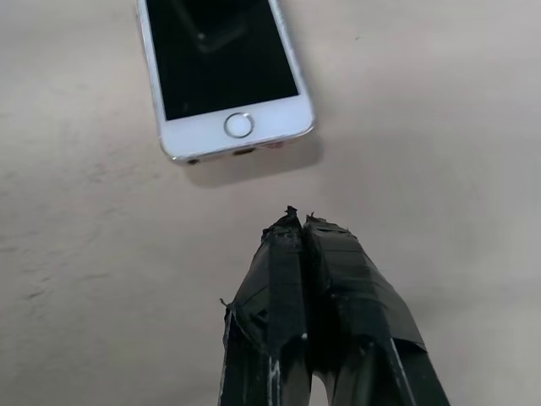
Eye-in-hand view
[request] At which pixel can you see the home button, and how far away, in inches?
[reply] (238, 126), 4.8 inches
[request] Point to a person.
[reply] There isn't a person in this view.
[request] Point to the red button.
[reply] I don't see a red button.
